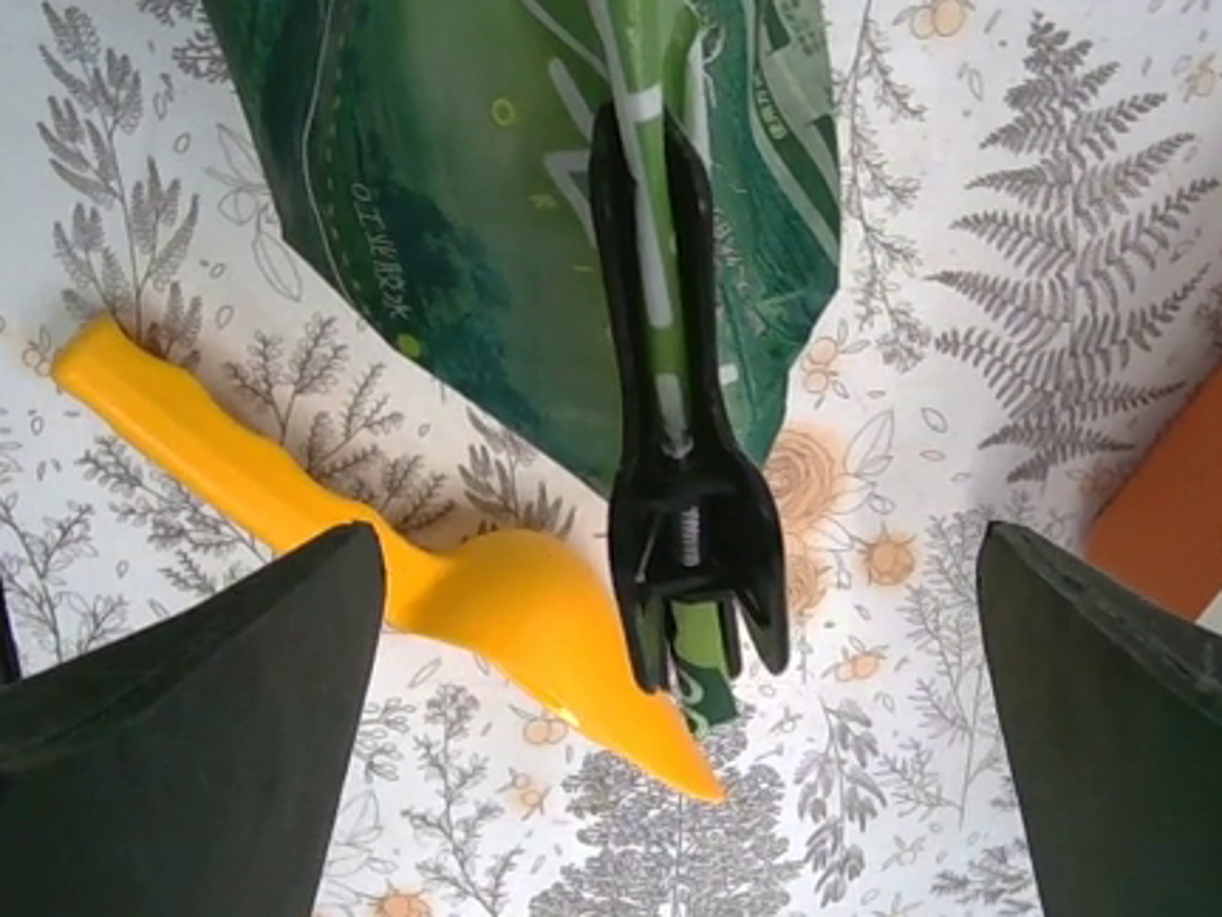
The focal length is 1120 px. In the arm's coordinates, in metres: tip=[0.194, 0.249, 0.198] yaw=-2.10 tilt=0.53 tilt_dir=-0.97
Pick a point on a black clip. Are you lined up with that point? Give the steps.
Black clip: pixel (694, 516)
Going straight down, the gripper lands at: (680, 546)
Gap right in the picture ≈ 0.001 m
Gap up in the picture ≈ 0.005 m
Picture right, in the arm's axes = (cos(yaw), sin(yaw)) = (cos(-2.10), sin(-2.10)) = (-0.505, -0.863)
Picture up, in the arm's axes = (-sin(yaw), cos(yaw)) = (0.863, -0.505)
Move = gap right * picture right + gap up * picture up = 0.001 * (-0.505, -0.863) + 0.005 * (0.863, -0.505) = (0.004, -0.003) m
New position = tip + move = (0.194, 0.249) + (0.004, -0.003) = (0.198, 0.246) m
Length of the move = sqrt(0.004^2 + (-0.003)^2) = 0.005 m
Lined up (within 0.02 m)? 0.005 < 0.02, so yes
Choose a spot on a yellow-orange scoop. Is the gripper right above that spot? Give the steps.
Yellow-orange scoop: pixel (516, 601)
Going straight down, the gripper lands at: (680, 546)
Gap right in the picture ≈ -0.014 m
Gap up in the picture ≈ -0.095 m
Picture right, in the arm's axes = (cos(yaw), sin(yaw)) = (cos(-2.10), sin(-2.10)) = (-0.505, -0.863)
Picture up, in the arm's axes = (-sin(yaw), cos(yaw)) = (0.863, -0.505)
Move = gap right * picture right + gap up * picture up = -0.014 * (-0.505, -0.863) + (-0.095) * (0.863, -0.505) = (-0.075, 0.060) m
New position = tip + move = (0.194, 0.249) + (-0.075, 0.060) = (0.119, 0.309) m
Length of the move = sqrt((-0.075)^2 + 0.060^2) = 0.096 m
Lined up (within 0.02 m)? 0.096 >= 0.02, so no
